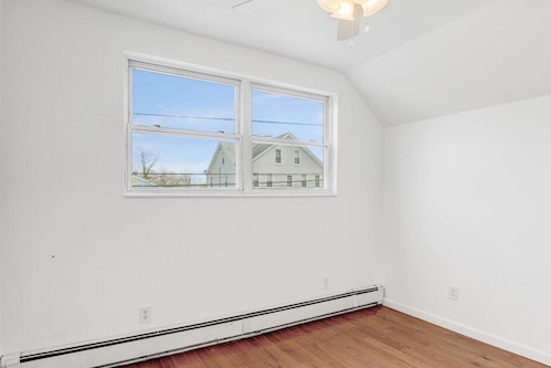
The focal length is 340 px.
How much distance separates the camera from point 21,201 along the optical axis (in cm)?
224

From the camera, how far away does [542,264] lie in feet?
8.03

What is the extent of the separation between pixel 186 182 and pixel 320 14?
167 centimetres

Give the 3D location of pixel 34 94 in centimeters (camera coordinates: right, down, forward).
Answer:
(-155, -57, 231)

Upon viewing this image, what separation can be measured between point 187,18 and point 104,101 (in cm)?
85

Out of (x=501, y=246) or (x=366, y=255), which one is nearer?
(x=501, y=246)

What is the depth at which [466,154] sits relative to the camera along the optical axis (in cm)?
304

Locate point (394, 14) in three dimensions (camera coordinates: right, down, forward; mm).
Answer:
(857, -1200, 2410)

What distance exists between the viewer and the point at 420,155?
11.4 feet

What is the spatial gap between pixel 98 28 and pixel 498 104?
3185 millimetres

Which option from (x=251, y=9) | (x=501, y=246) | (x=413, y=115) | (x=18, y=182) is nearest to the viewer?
(x=251, y=9)

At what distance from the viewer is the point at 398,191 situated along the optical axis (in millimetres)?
3692

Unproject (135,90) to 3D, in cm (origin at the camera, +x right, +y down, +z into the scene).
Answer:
(-109, -73, 275)

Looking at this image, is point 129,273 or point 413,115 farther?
point 413,115

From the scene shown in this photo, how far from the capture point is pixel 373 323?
323 cm

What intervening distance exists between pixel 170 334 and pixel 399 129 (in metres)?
3.03

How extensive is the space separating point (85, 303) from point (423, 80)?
329 centimetres

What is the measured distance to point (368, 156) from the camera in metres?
3.78

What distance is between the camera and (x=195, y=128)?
9.60 ft

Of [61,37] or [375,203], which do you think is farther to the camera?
[375,203]

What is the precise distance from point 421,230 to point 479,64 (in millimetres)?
1639

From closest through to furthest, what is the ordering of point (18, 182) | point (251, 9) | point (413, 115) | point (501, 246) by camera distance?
point (251, 9)
point (18, 182)
point (501, 246)
point (413, 115)

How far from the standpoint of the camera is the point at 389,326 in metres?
3.14
